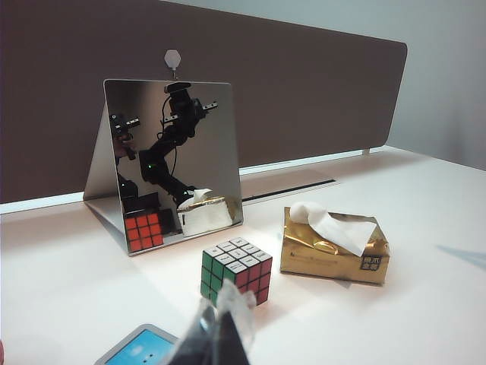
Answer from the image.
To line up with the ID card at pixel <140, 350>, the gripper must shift left.
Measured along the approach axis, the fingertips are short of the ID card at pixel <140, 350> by 0.138m.
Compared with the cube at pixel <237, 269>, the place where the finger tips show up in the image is lower.
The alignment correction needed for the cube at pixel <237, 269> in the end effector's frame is 0.005m left and 0.169m down.
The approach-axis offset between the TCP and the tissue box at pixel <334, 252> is 0.275m.
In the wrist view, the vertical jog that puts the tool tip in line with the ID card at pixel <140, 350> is 0.208m down.
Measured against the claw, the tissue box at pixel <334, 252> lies right.
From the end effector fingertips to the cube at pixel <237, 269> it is 0.263m.
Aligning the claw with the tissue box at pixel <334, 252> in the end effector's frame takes 0.114m right and 0.207m down.
